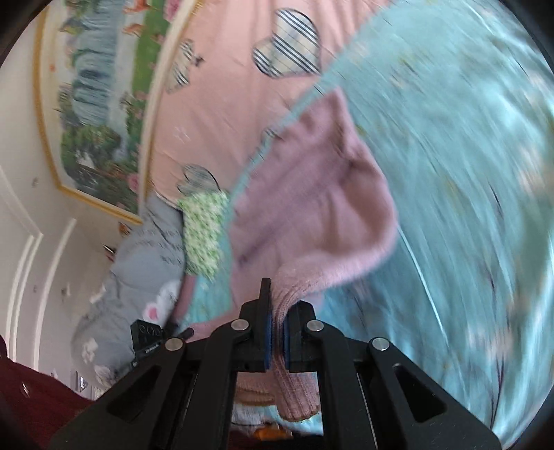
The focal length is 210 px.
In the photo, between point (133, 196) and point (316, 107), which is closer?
point (316, 107)

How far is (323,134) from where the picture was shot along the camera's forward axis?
0.361 m

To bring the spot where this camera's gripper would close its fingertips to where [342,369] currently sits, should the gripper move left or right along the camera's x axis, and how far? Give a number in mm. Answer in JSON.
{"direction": "right", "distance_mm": 20}

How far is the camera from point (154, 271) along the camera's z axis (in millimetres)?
747

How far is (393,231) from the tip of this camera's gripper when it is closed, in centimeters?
13.1

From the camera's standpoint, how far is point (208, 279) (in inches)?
32.27

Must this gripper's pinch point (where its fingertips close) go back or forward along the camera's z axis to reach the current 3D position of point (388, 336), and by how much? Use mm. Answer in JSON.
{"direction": "forward", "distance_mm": 24}

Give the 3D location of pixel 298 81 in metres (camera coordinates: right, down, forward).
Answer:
(0.058, -0.376, 0.451)

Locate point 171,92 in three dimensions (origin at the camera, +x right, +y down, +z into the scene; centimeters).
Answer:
(-31.6, -41.9, 50.3)

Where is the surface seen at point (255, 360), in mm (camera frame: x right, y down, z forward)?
(-7, 46, 65)

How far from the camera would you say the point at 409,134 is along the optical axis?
0.676 ft

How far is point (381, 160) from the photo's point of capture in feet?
0.808

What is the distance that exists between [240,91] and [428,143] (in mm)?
478

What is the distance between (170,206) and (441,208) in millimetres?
964

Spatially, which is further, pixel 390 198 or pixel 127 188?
pixel 127 188

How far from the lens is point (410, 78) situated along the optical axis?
0.203 m

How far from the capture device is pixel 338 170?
0.315m

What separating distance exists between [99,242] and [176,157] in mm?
2420

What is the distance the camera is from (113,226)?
5.360 feet

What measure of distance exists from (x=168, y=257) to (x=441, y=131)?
3.003 feet

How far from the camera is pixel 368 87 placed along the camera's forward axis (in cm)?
28.0

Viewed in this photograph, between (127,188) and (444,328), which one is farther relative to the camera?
(127,188)

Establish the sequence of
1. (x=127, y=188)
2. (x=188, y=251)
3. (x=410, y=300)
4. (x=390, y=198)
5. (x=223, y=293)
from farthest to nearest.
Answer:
(x=127, y=188)
(x=188, y=251)
(x=223, y=293)
(x=390, y=198)
(x=410, y=300)

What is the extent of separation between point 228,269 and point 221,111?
0.476m

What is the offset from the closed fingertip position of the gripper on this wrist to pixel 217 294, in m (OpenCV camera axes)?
(-0.198, 0.182, 0.561)

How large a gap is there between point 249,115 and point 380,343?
0.604m

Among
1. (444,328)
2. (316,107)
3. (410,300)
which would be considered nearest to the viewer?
(444,328)
